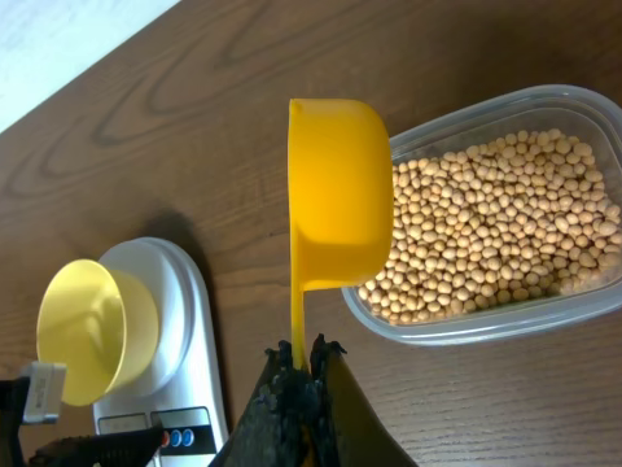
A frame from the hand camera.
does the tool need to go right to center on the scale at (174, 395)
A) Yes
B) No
B
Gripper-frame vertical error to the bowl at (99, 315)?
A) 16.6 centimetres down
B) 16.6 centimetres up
A
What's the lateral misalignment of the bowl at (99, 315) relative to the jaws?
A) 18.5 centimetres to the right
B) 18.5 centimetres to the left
B
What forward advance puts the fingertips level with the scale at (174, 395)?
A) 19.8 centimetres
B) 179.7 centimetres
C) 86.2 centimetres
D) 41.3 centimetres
A
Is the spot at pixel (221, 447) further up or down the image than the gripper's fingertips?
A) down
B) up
A
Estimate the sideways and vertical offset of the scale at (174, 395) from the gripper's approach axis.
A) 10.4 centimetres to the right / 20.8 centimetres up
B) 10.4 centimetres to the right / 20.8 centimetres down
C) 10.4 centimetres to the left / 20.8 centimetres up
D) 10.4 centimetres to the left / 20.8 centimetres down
D
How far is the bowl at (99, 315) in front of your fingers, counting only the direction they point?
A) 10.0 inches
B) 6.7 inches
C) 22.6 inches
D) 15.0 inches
A
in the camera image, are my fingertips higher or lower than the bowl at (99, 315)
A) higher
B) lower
B
